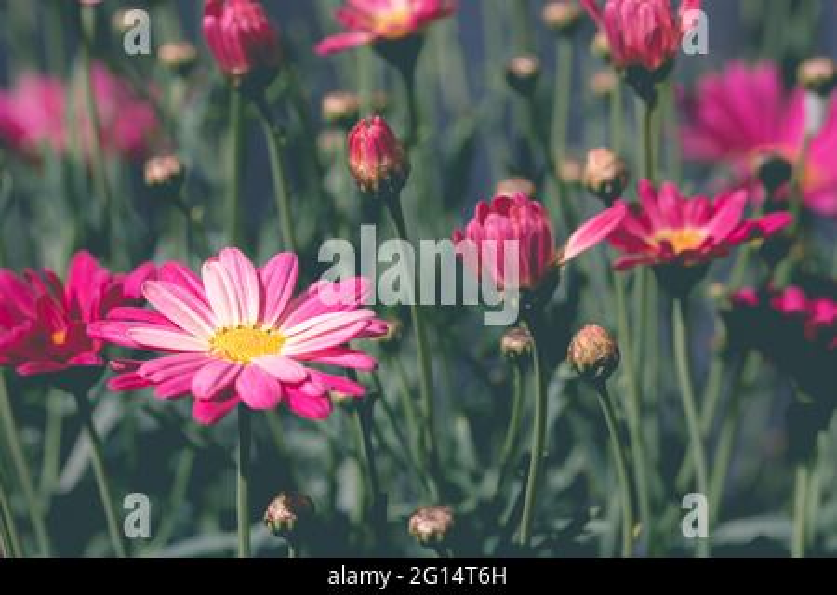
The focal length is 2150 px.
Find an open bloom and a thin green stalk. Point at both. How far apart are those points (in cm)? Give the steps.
Open bloom: at (244, 335), depth ≈ 42.2 cm
Thin green stalk: at (421, 350), depth ≈ 42.3 cm
Gap across the image ≈ 3.5 cm
Depth gap = 42.3 − 42.2 = 0.1 cm
Total distance = √(gap across the image² + depth gap²) = √(3.5² + 0.1²) = 3.5 cm
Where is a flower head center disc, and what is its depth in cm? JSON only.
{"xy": [246, 344], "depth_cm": 41.8}
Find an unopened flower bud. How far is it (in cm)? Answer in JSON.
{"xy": [376, 158], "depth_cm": 41.4}
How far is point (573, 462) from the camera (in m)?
0.519
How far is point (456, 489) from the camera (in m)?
0.481
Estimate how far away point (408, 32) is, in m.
0.467
